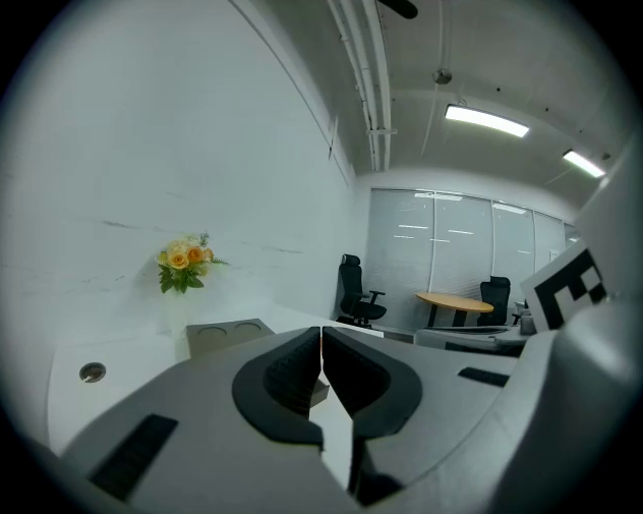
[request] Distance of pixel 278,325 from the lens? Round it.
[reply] Seen from the camera, pixel 278,325 lies at a depth of 0.57 meters.
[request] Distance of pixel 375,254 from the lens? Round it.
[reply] Seen from the camera, pixel 375,254 lies at a depth of 2.42 meters.
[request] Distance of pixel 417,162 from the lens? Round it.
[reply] Seen from the camera, pixel 417,162 lies at a depth of 2.13 meters.
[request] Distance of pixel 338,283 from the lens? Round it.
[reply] Seen from the camera, pixel 338,283 lies at a depth of 2.16 meters.
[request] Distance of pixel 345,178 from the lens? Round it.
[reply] Seen from the camera, pixel 345,178 lies at a depth of 1.88 meters.
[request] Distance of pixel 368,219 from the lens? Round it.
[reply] Seen from the camera, pixel 368,219 lies at a depth of 2.46 meters.
